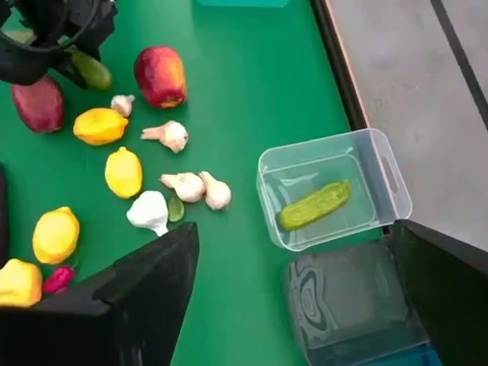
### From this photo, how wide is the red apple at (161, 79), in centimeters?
7.2 cm

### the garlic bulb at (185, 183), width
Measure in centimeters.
3.9 cm

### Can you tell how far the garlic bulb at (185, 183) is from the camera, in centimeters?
46.9 cm

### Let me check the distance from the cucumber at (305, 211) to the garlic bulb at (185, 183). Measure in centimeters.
17.7 cm

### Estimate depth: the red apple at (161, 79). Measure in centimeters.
47.1 cm

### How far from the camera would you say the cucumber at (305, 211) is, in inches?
19.0 in

